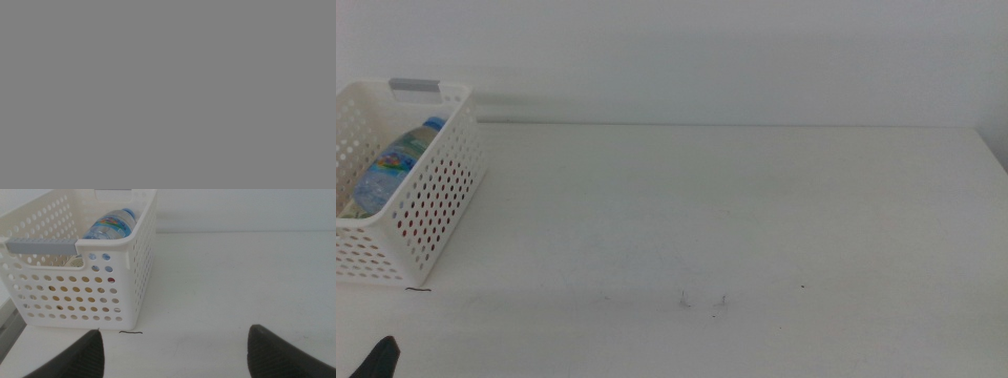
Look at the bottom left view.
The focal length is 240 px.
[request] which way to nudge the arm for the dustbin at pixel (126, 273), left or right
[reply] Left, I think.
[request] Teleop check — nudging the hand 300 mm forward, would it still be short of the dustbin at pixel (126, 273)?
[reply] no
